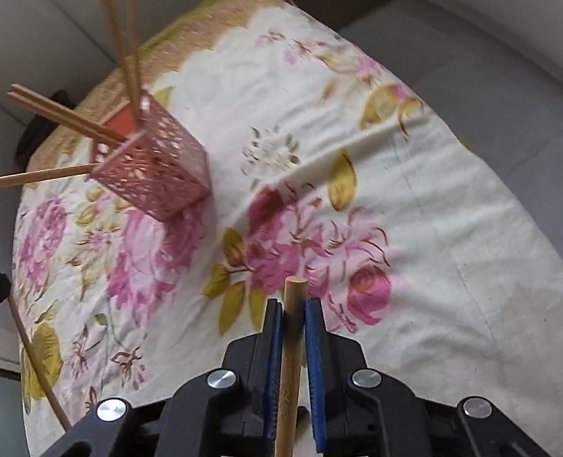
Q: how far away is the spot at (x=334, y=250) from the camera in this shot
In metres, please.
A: 0.254 metres
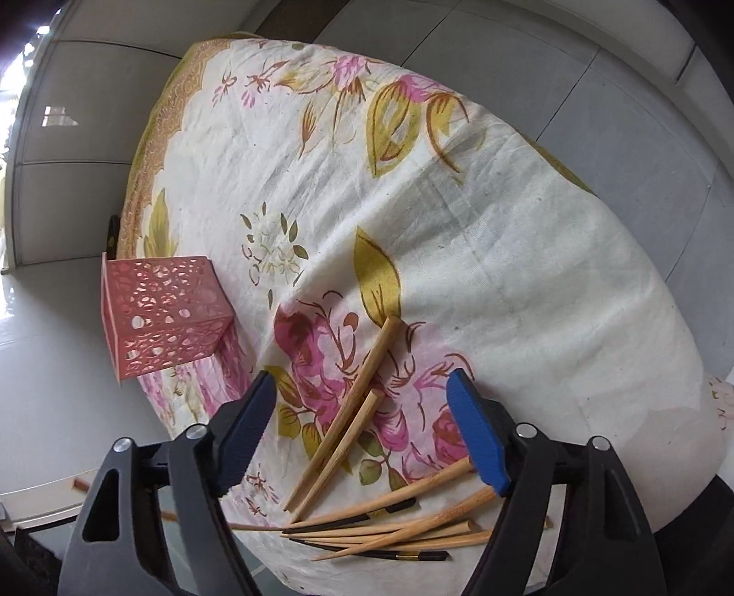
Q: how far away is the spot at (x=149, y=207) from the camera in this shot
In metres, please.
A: 0.313 metres
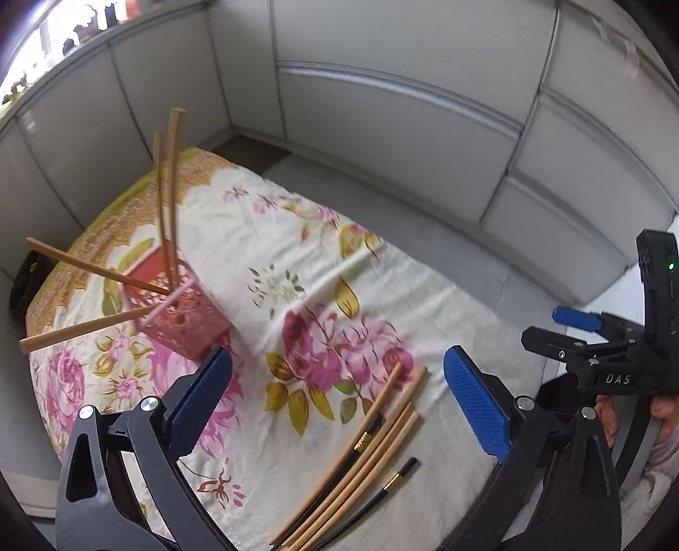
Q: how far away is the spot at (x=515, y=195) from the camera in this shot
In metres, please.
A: 0.495 metres
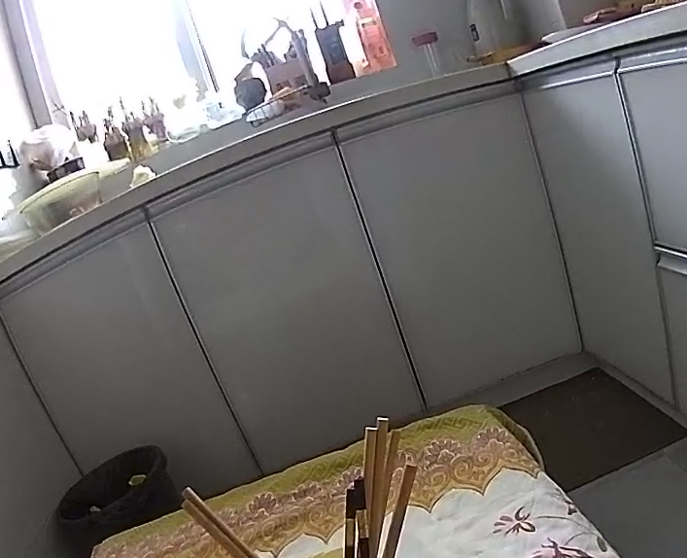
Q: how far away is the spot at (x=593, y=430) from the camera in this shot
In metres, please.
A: 1.159 metres
